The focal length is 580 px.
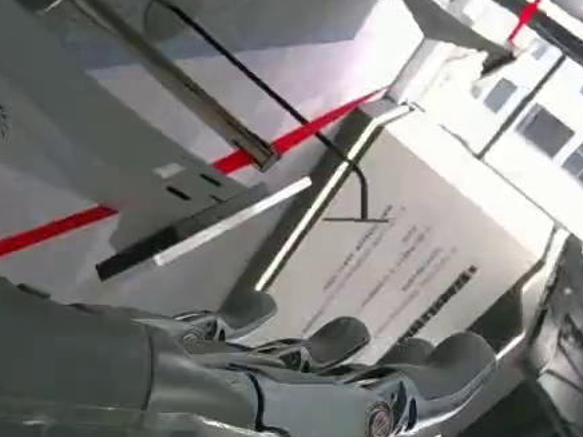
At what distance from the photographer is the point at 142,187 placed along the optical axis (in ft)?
3.515

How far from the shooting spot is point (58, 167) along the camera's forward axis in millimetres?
1168

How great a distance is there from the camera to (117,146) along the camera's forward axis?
1.123 meters

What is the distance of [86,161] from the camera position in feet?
3.659

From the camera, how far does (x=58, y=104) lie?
1.149 metres
